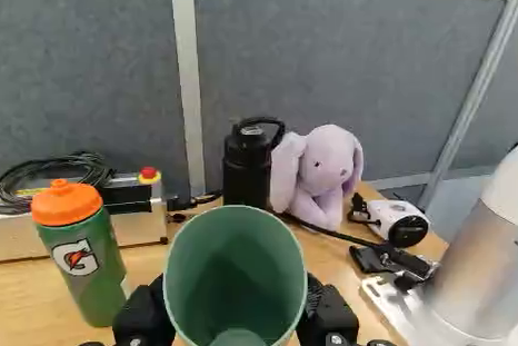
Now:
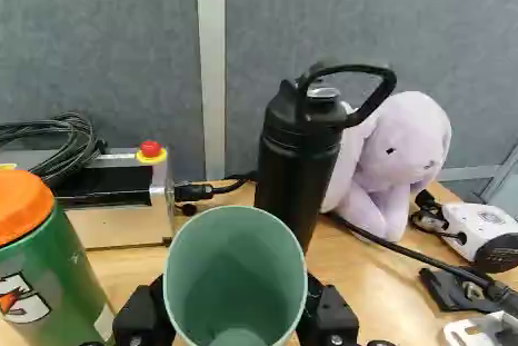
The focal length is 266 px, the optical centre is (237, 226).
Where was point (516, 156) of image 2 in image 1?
[441, 165]
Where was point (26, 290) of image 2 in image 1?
[88, 250]
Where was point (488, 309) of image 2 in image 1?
[396, 270]
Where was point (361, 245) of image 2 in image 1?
[309, 234]
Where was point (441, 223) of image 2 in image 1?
[366, 214]
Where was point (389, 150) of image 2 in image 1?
[316, 164]
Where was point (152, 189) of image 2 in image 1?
[153, 200]
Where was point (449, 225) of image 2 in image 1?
[370, 215]
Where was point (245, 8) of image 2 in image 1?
[212, 72]
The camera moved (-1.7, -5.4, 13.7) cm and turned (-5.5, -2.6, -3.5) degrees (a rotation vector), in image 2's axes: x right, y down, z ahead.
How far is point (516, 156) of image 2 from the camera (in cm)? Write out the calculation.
In image 1: (441, 165)
Lens distortion: too large to triangulate
Depth by eye ~ 72.5 cm
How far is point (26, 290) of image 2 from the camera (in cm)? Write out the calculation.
In image 1: (88, 250)
Lens distortion: small
With the camera's turn undone = (88, 250) rotated by (5.5, 2.6, 3.5) degrees = (103, 216)
Shift in x = 103 - 26 = 77 px
Pixels from centre = 103 - 237 = -134 px
Depth = (focal length * move right - pixels from centre * move ahead) / shift = (266 * (-1.7) - (-134) * 13.7) / 77 = (-452.2 - (-1835.8)) / 77 = 1383.6 / 77 = 18.0 cm
